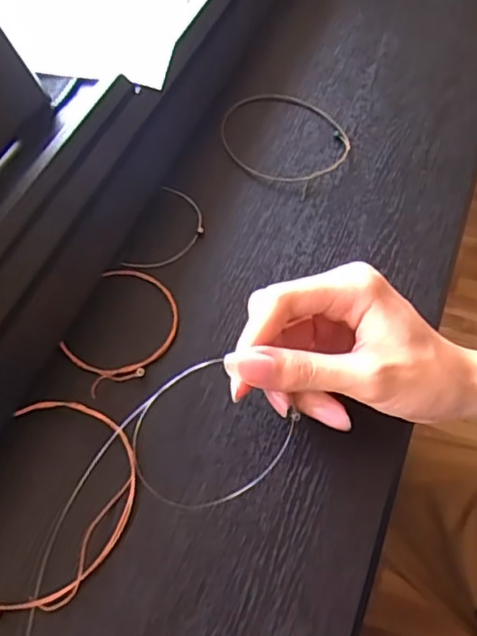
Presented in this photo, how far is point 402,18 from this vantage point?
48.0 cm

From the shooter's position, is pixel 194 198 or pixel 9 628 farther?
pixel 194 198

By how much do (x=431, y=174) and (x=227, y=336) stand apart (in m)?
0.19

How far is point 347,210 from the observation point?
387 mm

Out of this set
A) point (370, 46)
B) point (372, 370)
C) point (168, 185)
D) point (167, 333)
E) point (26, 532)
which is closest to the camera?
point (372, 370)

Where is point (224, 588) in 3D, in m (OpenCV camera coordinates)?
(-0.005, 0.126, 0.286)

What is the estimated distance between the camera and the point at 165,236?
372 millimetres

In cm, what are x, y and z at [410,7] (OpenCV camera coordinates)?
(15.1, -27.5, 49.3)

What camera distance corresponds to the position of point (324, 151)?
408 millimetres

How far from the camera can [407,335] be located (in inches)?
10.82

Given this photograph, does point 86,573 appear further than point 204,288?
No

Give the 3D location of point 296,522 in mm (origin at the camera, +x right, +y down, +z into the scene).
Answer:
(30, 102, 300)

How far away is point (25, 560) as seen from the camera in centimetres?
28.8

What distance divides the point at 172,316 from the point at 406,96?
259 mm

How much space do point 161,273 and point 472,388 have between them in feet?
0.62

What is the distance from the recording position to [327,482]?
0.31m

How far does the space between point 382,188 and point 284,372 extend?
0.20 meters

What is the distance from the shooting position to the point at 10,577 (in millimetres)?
284

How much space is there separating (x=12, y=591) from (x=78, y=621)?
0.03 m

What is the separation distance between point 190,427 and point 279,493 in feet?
0.19

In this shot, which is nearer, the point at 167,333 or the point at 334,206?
the point at 167,333

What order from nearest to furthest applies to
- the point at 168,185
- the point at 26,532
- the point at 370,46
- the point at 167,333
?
1. the point at 26,532
2. the point at 167,333
3. the point at 168,185
4. the point at 370,46

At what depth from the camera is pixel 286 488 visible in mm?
306
